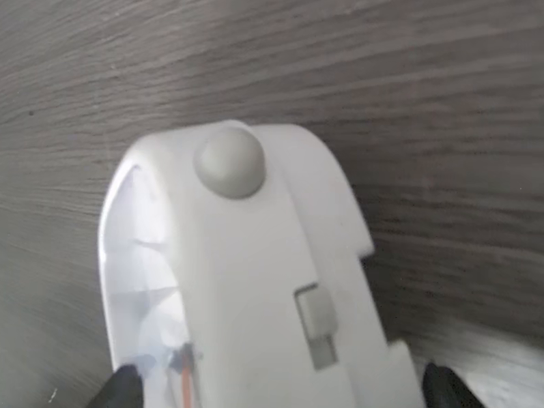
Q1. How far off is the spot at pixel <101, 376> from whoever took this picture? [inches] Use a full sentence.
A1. From where the picture was taken, the spot at pixel <101, 376> is about 10.4 in away.

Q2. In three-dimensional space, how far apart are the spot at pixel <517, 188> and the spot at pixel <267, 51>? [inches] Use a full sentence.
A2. The spot at pixel <267, 51> lies at a distance from the spot at pixel <517, 188> of about 2.9 in.

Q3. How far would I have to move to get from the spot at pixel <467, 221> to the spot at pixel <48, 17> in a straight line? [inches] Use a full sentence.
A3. A string stretched from the spot at pixel <467, 221> to the spot at pixel <48, 17> would measure 8.5 in.

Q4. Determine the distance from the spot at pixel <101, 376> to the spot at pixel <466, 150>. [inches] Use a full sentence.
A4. The segment joining the spot at pixel <101, 376> and the spot at pixel <466, 150> has a length of 9.2 in.

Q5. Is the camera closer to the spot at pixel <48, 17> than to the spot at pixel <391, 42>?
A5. no

